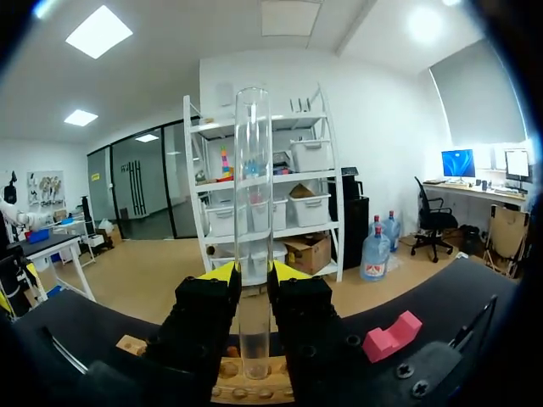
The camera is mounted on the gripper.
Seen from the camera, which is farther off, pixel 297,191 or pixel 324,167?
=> Pixel 297,191
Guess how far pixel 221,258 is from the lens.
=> ~139 cm
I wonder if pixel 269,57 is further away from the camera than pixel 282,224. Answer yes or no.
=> Yes
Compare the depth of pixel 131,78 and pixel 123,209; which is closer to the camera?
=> Pixel 131,78
